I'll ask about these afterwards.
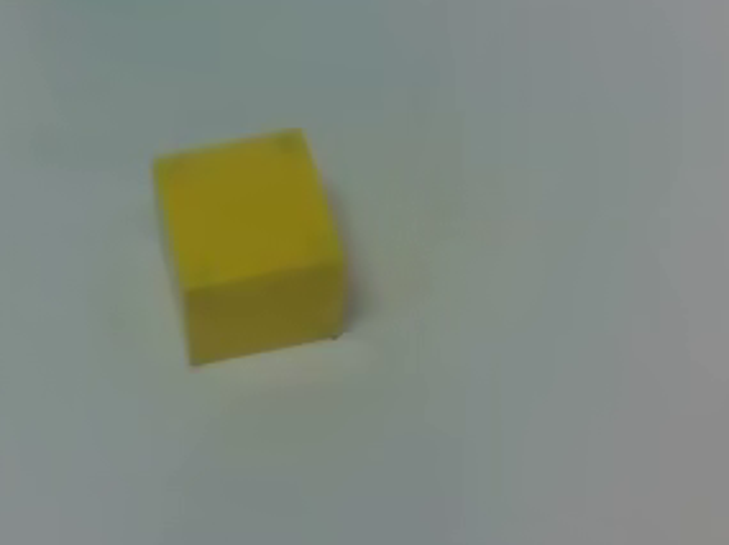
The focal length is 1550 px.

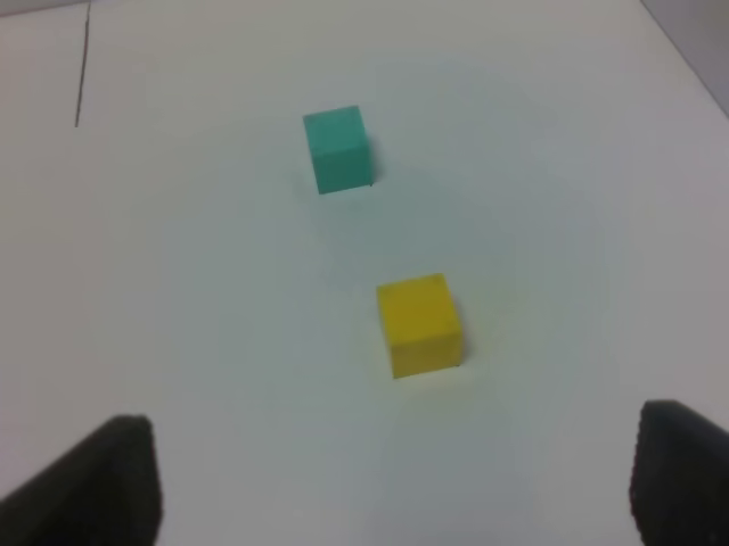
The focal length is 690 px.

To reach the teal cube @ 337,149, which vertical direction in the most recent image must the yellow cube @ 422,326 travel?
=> up
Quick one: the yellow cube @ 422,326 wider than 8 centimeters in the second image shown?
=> No
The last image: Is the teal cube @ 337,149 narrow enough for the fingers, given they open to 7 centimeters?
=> Yes
